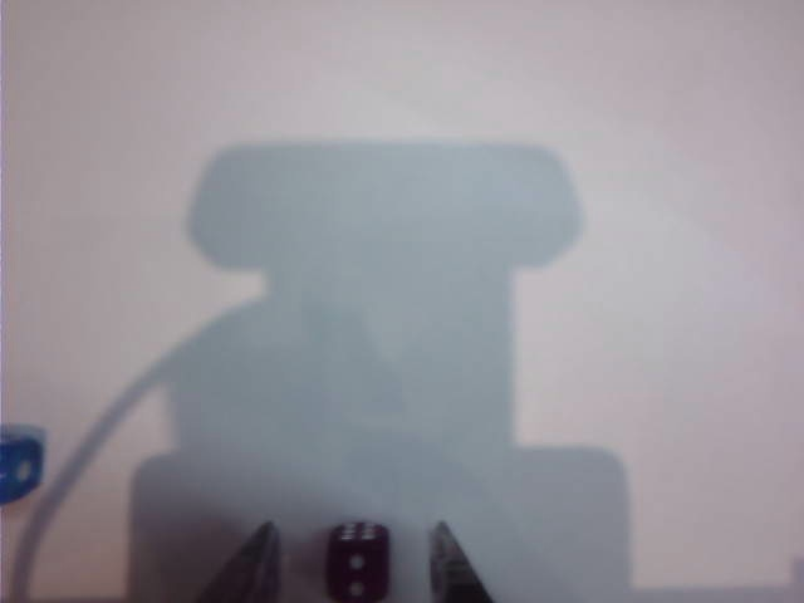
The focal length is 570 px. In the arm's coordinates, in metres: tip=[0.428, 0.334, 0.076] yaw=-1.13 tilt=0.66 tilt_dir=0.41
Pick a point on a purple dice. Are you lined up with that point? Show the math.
Purple dice: at (358, 553)
Where the gripper would land if it went straight down: (365, 489)
Offset right in the image ~ 0.000 m
Offset up in the image ~ -0.009 m
Image right, in the arm's axes = (cos(yaw), sin(yaw)) = (cos(-1.13), sin(-1.13)) = (0.427, -0.904)
Image up, in the arm's axes = (-sin(yaw), cos(yaw)) = (0.904, 0.427)
Move = offset right * image right + offset up * image up = 0.000 * (0.427, -0.904) + (-0.009) * (0.904, 0.427) = (-0.008, -0.004) m
New position = tip + move = (0.428, 0.334) + (-0.008, -0.004) = (0.420, 0.330) m
Distance to move = sqrt((-0.008)**2 + (-0.004)**2) = 0.009 m
Lined up (within 0.02 m)? 0.009 < 0.02, so yes
